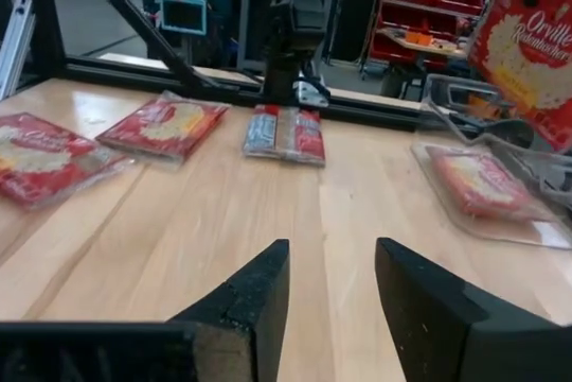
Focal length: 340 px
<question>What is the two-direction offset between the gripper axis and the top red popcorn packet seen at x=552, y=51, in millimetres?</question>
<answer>The alignment correction needed for the top red popcorn packet seen at x=552, y=51 in the gripper's own frame is 219 millimetres right and 67 millimetres up.</answer>
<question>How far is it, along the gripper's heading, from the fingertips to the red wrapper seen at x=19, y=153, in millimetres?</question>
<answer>Along where the gripper points, the separation between its tips and the red wrapper seen at x=19, y=153 is 216 millimetres.</answer>
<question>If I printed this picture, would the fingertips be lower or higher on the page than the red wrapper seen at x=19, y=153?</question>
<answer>The fingertips are lower in the picture.</answer>
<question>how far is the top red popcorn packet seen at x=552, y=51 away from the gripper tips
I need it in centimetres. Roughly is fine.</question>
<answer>Distance from the claw tips to the top red popcorn packet seen at x=552, y=51 is estimated at 33 centimetres.</answer>
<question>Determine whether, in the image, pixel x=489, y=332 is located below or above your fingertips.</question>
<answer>In the image, pixel x=489, y=332 is below the fingertips.</answer>
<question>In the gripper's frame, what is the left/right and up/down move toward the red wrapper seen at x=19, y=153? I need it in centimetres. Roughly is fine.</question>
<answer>In the tool frame, pointing the fingers straight at the red wrapper seen at x=19, y=153 calls for a shift of 27 centimetres left and 2 centimetres down.</answer>
